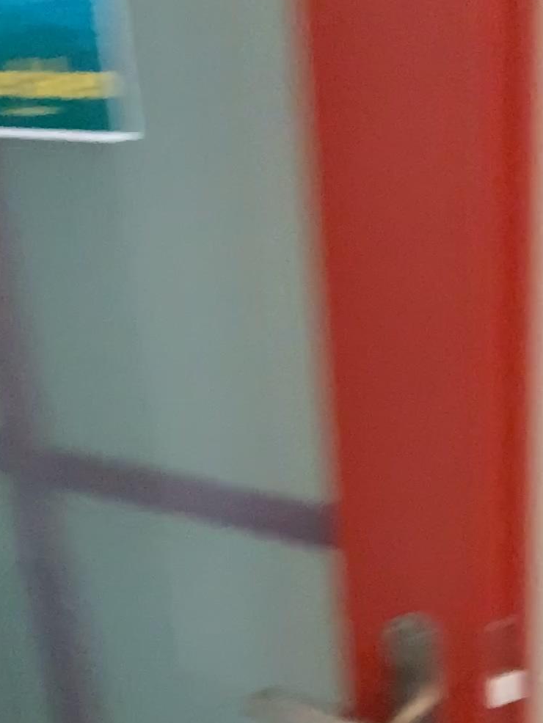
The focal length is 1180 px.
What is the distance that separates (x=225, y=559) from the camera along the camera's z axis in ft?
3.67

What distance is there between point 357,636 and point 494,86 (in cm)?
41

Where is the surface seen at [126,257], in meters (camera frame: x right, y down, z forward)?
(-0.17, -0.12, 1.42)

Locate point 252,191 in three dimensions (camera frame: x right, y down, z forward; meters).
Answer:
(-0.02, -0.18, 1.25)

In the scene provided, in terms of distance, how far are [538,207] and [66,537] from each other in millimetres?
557

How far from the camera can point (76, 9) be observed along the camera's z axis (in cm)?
91

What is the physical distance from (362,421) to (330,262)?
11 cm

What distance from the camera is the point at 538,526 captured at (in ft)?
4.09

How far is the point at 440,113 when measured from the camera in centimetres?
72

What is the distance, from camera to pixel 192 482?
3.29 feet

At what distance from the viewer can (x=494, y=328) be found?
75cm

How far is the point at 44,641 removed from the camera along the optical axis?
1175mm

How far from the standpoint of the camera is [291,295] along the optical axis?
1.25m

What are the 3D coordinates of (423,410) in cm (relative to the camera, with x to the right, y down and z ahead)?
(10, 3, 79)

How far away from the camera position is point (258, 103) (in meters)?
1.19
